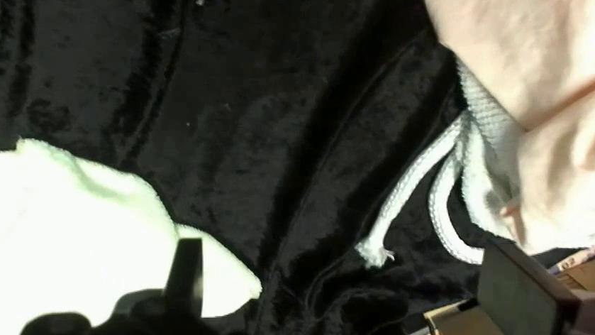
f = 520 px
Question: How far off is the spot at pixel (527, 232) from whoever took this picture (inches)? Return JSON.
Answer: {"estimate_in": 14.0}

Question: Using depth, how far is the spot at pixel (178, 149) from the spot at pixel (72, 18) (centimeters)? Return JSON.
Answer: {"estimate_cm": 10.9}

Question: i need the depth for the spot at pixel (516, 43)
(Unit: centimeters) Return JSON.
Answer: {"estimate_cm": 32.9}

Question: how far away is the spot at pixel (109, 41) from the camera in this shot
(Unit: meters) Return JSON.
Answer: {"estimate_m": 0.321}

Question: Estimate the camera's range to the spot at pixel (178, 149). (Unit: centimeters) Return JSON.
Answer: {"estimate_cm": 36.4}

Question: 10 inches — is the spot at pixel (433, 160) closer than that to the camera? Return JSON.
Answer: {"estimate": false}

